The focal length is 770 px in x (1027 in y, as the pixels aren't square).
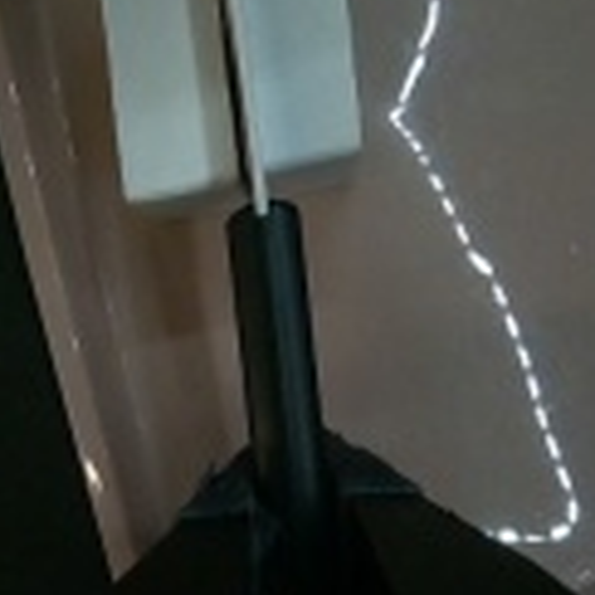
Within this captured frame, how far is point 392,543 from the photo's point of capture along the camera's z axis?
0.099 meters

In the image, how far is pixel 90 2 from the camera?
181 mm

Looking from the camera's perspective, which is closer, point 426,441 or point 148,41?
point 148,41

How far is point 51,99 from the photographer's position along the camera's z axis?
0.176 metres

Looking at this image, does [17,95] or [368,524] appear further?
[17,95]

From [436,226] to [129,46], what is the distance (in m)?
0.079

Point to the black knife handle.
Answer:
[260, 329]

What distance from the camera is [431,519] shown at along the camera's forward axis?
0.104 metres

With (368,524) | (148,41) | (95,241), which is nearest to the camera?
(368,524)

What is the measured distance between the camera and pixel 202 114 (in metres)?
0.142

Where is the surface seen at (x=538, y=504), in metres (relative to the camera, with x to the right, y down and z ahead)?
(0.057, 0.037, 0.182)

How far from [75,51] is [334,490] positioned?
0.107 metres

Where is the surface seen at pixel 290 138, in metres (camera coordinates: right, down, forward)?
(-0.001, -0.021, 0.143)

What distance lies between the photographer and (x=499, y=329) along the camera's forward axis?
0.183 meters

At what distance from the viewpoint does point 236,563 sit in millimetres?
97

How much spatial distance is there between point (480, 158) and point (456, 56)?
1.9 centimetres

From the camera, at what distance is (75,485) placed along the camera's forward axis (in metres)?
0.177

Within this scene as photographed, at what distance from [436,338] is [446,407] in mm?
12
